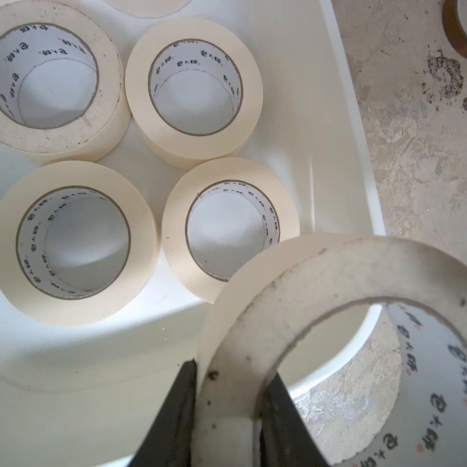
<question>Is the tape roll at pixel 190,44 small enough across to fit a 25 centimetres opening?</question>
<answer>yes</answer>
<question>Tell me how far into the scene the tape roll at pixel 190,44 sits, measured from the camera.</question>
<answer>approximately 22.8 centimetres</answer>
